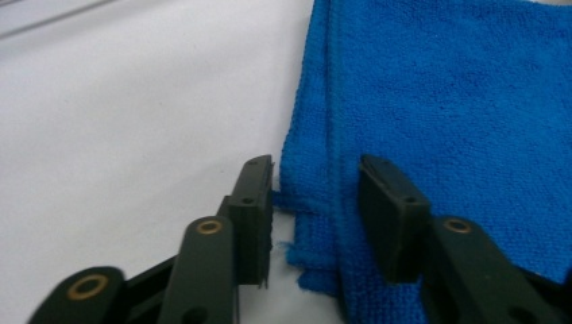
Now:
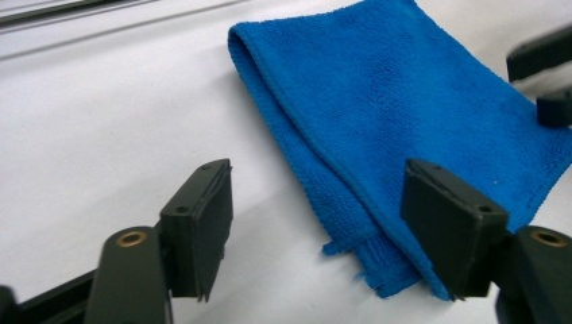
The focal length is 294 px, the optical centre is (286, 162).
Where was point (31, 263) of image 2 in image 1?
[103, 248]
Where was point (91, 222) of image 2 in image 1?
[155, 202]
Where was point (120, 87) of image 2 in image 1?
[161, 51]
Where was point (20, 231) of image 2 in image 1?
[85, 215]
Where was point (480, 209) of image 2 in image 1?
on the gripper
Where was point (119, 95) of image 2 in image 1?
[161, 61]
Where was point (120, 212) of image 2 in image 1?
[185, 190]
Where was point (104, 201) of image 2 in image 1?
[165, 179]
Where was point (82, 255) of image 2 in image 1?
[153, 238]
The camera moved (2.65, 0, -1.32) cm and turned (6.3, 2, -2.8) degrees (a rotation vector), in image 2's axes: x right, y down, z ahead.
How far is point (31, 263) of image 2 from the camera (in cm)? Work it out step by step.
In image 1: (103, 248)
Lens distortion: small
With the camera's turn undone = (103, 248) rotated by (-6.3, -2, 2.8) degrees = (76, 277)
Shift in x = 76 − 31 = 45 px
Pixels from centre = 76 − 286 = -210 px
Depth = (focal length × move right − pixels from centre × move ahead) ÷ shift = (294 × 2.65 − (-210) × (-1.32)) ÷ 45 = (779.1 − 277.2) ÷ 45 = 501.9 ÷ 45 = 11.2 cm
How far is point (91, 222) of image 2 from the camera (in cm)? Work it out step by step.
In image 1: (155, 202)
Lens distortion: small
With the camera's turn undone = (155, 202) rotated by (-6.3, -2, 2.8) degrees = (137, 229)
Shift in x = 137 − 91 = 46 px
Pixels from centre = 137 − 286 = -149 px
Depth = (focal length × move right − pixels from centre × move ahead) ÷ shift = (294 × 2.65 − (-149) × (-1.32)) ÷ 46 = (779.1 − 196.68) ÷ 46 = 582.42 ÷ 46 = 12.7 cm
